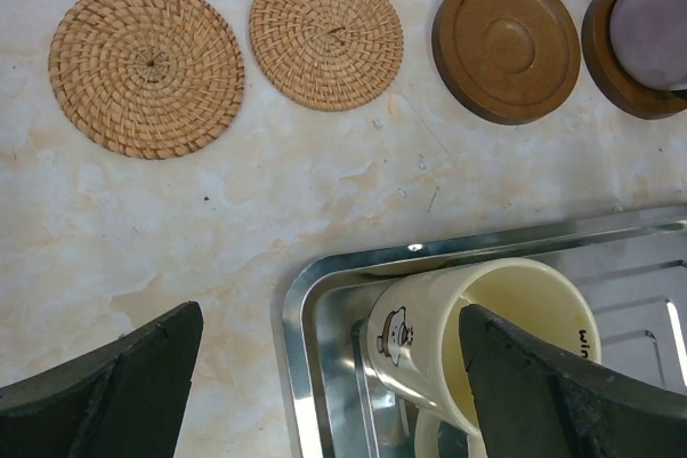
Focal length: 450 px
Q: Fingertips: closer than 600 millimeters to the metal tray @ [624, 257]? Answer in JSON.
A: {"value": true}
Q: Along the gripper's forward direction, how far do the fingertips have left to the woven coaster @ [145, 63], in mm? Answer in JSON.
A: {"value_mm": 168}
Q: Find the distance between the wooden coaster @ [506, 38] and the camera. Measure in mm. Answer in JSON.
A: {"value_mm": 306}
